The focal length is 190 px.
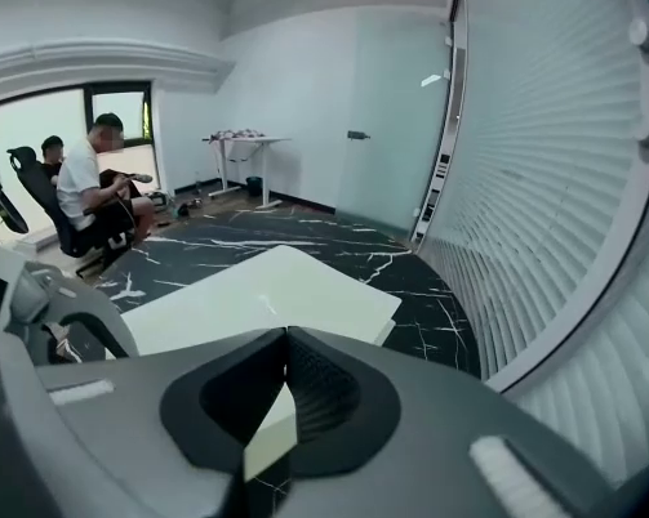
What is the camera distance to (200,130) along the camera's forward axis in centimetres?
217.5

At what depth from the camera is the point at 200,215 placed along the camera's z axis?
1.884 m

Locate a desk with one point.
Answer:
[240,141]

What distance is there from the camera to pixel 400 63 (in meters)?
1.220

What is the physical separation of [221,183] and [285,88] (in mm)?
1890

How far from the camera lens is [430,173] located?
1678 mm

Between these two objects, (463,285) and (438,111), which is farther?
(438,111)

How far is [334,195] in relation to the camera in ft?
7.323

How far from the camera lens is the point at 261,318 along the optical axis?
0.289m

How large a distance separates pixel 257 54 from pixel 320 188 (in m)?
1.988

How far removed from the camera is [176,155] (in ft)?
6.675

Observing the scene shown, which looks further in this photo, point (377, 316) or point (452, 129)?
point (452, 129)

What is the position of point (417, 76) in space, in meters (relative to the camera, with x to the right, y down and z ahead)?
(0.897, -1.539, 1.247)

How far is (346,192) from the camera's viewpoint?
6.639 ft

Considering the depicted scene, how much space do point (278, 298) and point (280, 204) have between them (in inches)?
89.01

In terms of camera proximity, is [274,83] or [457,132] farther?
[274,83]

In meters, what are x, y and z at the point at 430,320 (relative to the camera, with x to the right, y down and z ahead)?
(0.189, 0.110, 0.337)

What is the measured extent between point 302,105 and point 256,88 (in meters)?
0.774
